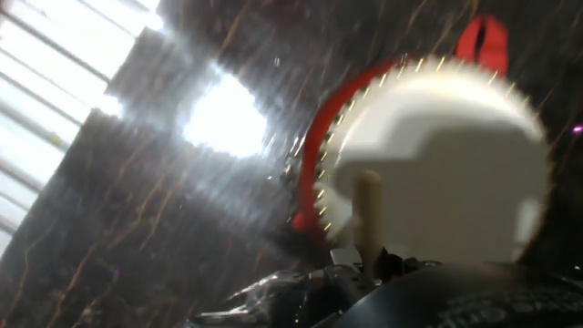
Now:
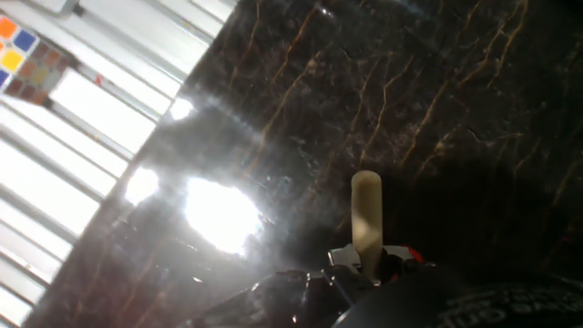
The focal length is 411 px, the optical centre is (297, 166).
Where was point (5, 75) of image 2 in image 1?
out of view
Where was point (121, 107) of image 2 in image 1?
out of view
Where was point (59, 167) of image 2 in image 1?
out of view
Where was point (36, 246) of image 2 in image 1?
[110, 23]
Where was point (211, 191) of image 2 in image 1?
out of view
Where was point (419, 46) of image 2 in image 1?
out of view
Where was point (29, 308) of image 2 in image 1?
[107, 86]
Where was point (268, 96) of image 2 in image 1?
out of view
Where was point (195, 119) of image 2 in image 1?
out of view
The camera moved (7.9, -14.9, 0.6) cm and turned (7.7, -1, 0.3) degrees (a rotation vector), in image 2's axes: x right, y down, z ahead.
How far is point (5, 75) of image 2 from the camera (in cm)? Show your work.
Match in image 1: out of view, so can't triangulate
Estimated depth ≈ 34.1 cm
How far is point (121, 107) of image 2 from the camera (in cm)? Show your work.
Match in image 1: out of view, so can't triangulate
Estimated depth ≈ 39.5 cm
